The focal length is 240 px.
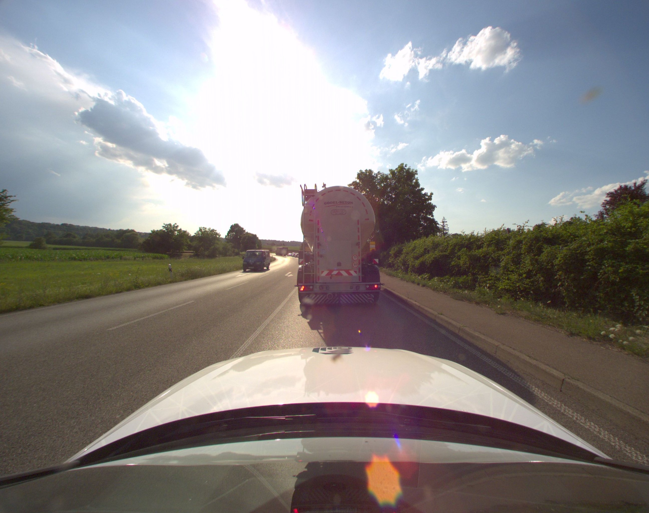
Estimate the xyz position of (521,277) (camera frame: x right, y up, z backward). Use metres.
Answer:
(5.26, -0.62, -6.65)

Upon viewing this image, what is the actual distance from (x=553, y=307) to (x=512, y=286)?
47.8 inches

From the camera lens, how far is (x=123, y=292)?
10.3 m

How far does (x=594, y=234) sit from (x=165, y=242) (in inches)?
3141

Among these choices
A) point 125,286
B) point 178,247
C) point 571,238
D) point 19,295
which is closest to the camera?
point 571,238

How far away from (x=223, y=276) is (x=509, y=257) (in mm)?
17092

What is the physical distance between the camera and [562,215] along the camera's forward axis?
720 centimetres

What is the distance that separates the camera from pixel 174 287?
1229 centimetres

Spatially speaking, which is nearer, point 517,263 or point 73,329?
point 73,329

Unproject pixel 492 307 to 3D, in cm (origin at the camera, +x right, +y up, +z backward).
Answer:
(415, -132, -616)

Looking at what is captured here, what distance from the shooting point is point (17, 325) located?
17.7 feet

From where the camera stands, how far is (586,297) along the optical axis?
522 cm

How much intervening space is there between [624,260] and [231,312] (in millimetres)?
8649

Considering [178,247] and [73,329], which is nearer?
[73,329]

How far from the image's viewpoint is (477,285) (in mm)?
7367

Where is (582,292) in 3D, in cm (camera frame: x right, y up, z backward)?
(555, -81, -533)

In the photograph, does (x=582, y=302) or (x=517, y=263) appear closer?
(x=582, y=302)

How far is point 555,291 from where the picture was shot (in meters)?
5.81

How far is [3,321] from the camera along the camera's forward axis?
5.84 m

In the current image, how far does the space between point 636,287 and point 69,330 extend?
36.0 ft

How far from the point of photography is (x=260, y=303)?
7.92 m

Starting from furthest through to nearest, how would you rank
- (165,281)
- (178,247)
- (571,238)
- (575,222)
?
(178,247), (165,281), (575,222), (571,238)

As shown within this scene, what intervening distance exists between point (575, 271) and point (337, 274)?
5490 millimetres
